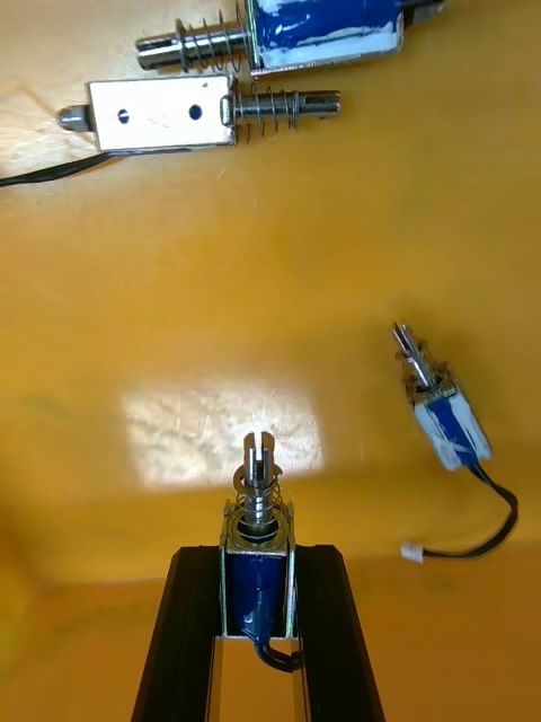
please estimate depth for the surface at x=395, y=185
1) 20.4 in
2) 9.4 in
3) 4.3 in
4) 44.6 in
3)
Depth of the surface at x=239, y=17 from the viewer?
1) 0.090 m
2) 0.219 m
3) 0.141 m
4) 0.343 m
1)
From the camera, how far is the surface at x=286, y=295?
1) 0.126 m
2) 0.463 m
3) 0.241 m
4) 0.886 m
1)
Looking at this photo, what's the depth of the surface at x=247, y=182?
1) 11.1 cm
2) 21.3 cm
1)
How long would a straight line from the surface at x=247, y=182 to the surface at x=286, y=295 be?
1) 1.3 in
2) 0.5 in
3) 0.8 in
1)
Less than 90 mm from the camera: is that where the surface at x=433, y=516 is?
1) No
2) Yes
1)
